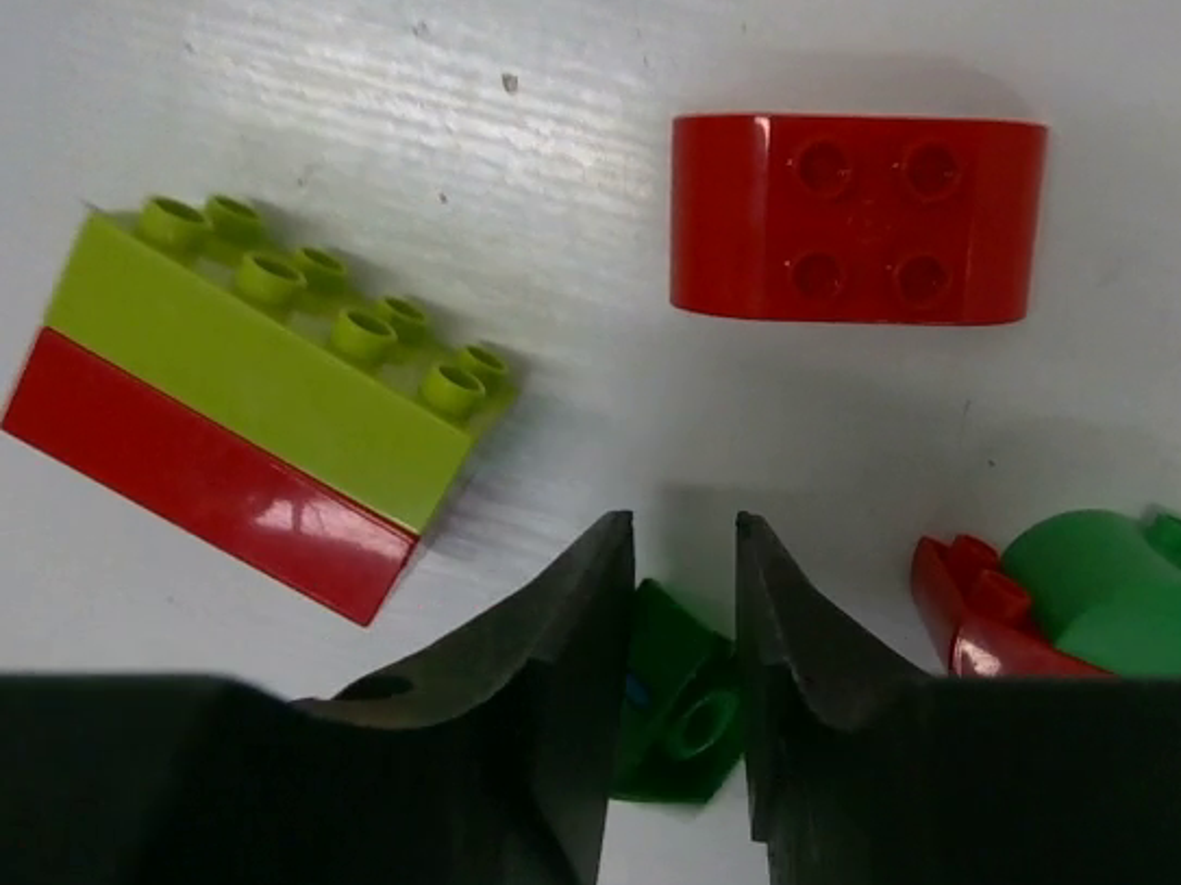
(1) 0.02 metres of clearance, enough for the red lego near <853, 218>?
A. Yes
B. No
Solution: B
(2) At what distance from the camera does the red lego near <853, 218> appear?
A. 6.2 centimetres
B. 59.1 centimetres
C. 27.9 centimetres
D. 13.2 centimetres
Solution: D
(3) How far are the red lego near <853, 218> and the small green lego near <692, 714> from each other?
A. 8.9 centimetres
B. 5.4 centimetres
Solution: A
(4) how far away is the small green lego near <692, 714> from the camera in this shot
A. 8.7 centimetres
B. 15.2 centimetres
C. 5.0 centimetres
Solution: B
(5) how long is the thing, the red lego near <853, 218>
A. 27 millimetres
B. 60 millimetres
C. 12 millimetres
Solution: B
